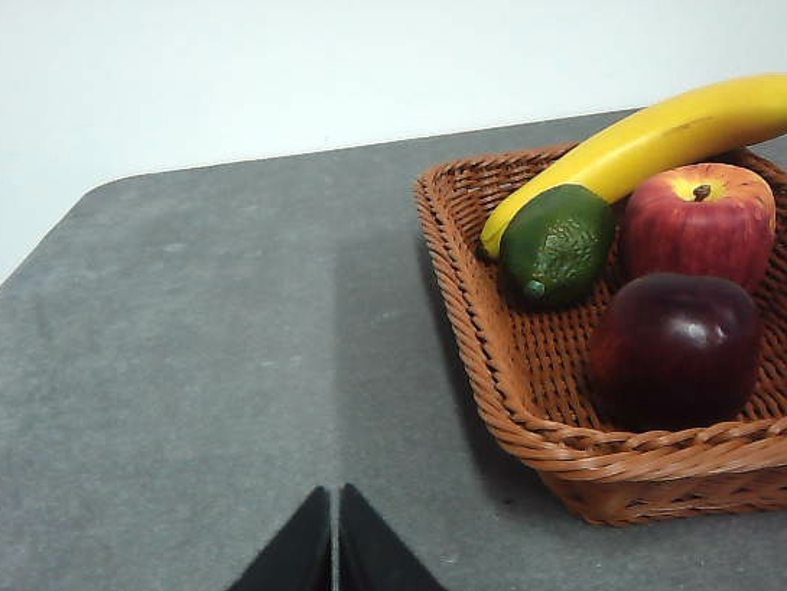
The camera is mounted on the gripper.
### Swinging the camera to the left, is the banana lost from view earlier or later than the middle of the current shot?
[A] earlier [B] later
A

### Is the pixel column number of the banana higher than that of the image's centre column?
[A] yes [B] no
A

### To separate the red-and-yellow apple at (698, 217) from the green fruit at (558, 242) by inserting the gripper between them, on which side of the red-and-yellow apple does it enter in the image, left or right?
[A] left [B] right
A

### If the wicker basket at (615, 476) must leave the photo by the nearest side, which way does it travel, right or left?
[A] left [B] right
B

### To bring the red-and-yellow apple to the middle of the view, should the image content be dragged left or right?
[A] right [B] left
B

